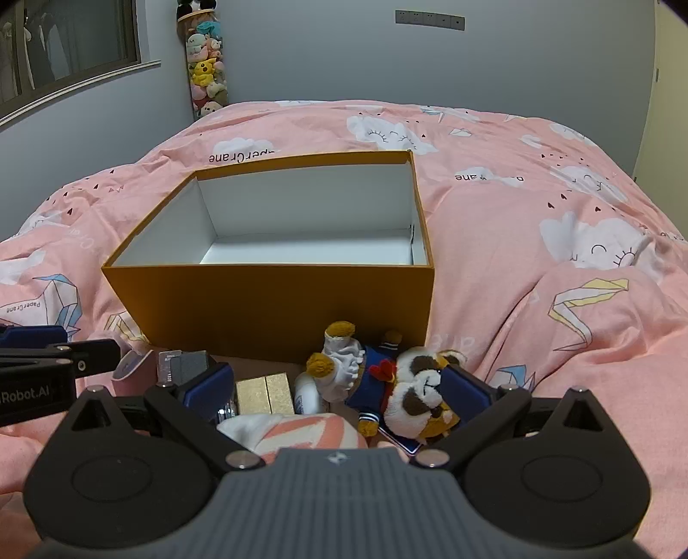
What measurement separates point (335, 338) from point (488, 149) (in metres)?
0.790

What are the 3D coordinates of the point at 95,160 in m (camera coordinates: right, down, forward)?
(-1.284, -0.683, 1.243)

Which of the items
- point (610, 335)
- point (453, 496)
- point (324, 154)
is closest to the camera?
point (453, 496)

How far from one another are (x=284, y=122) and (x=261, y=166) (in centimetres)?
43.3

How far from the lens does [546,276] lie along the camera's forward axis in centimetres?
27.3

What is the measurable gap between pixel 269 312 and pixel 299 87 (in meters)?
2.083

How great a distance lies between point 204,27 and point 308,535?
2429 mm

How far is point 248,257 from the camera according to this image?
1.397 feet

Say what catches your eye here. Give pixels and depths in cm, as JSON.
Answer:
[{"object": "plush dog", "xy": [412, 387], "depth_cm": 20.8}]

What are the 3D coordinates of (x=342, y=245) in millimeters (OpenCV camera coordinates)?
(4, -57, 413)

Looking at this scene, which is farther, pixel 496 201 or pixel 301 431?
pixel 496 201

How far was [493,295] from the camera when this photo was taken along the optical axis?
0.947ft

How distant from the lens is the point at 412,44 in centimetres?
150.6

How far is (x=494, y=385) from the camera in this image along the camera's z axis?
0.233 metres

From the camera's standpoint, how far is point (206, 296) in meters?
0.245

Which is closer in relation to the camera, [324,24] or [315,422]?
[315,422]

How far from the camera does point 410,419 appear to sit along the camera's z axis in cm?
20.3

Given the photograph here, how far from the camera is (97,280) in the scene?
327 millimetres
